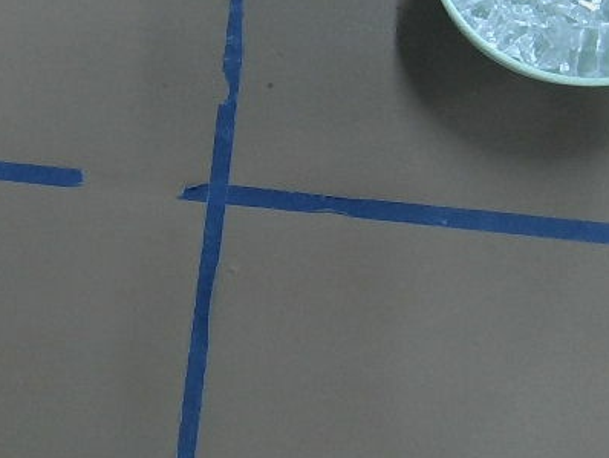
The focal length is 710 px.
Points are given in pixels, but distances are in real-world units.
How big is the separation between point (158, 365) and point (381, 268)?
12.2cm

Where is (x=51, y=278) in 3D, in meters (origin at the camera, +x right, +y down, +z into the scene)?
(-0.131, 0.025, 0.364)

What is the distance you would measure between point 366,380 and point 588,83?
0.169 meters

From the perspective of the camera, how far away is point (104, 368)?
14.25 inches

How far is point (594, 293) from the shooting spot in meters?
0.339

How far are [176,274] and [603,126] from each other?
0.220 meters

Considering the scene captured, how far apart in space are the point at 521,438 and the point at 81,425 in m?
0.215

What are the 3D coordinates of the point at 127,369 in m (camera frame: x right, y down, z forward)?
(-0.089, 0.071, 0.361)

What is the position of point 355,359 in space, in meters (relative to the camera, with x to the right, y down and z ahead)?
(0.025, 0.063, 0.350)

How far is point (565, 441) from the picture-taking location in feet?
1.117

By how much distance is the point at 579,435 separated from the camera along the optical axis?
34.0cm

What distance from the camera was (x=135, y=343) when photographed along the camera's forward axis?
1.182 feet

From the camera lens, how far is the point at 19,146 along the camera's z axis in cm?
36.6

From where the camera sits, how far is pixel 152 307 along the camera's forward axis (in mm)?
359

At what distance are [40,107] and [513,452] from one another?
29.1 cm

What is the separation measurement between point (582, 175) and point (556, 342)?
0.080 metres

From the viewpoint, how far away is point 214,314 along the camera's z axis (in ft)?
1.169

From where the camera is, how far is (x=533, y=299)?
341 mm
